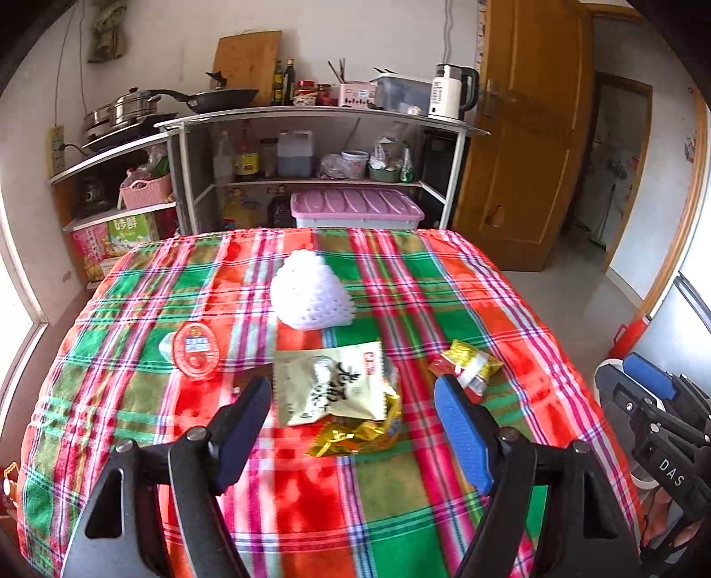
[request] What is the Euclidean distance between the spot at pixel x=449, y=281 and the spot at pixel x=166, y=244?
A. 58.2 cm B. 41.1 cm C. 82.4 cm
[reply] B.
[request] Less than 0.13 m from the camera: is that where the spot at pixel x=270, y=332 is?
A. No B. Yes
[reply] A.
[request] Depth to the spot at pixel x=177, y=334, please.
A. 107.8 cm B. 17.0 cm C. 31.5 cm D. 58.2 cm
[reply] B.
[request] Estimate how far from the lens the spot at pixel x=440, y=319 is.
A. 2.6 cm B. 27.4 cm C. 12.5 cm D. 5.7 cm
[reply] B.
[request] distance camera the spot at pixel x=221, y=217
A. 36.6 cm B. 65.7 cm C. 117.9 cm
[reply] C.
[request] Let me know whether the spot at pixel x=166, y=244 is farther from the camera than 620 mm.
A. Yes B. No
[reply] B.
